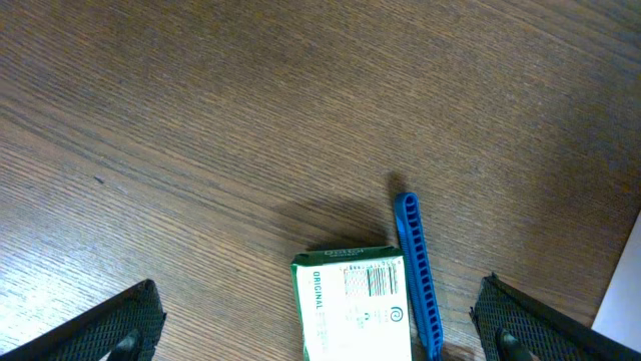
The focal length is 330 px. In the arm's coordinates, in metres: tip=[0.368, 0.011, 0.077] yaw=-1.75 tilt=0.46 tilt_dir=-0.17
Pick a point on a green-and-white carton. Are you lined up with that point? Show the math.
Green-and-white carton: at (351, 292)
Spot straight below the gripper: (319, 244)
Offset right in the image ≈ 0.015 m
Offset up in the image ≈ -0.019 m
Image right, in the arm's axes = (cos(yaw), sin(yaw)) = (cos(-1.75), sin(-1.75)) = (-0.178, -0.984)
Image up, in the arm's axes = (-sin(yaw), cos(yaw)) = (0.984, -0.178)
Move = offset right · image right + offset up · image up = 0.015 · (-0.178, -0.984) + (-0.019) · (0.984, -0.178) = (-0.021, -0.011) m
New position = tip + move = (0.368, 0.011) + (-0.021, -0.011) = (0.347, 0.000) m
Length of the move = √((-0.021)² + (-0.011)²) = 0.024 m
Lined up (within 0.02 m)? 0.024 ≥ 0.02, so no
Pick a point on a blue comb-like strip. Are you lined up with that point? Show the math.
Blue comb-like strip: at (406, 201)
Spot straight below the gripper: (319, 244)
Offset right in the image ≈ 0.046 m
Offset up in the image ≈ 0.023 m
Image right, in the arm's axes = (cos(yaw), sin(yaw)) = (cos(-1.75), sin(-1.75)) = (-0.178, -0.984)
Image up, in the arm's axes = (-sin(yaw), cos(yaw)) = (0.984, -0.178)
Move = offset right · image right + offset up · image up = 0.046 · (-0.178, -0.984) + 0.023 · (0.984, -0.178) = (0.014, -0.049) m
New position = tip + move = (0.368, 0.011) + (0.014, -0.049) = (0.382, -0.038) m
Length of the move = √(0.014² + (-0.049)²) = 0.051 m
Lined up (within 0.02 m)? 0.051 ≥ 0.02, so no
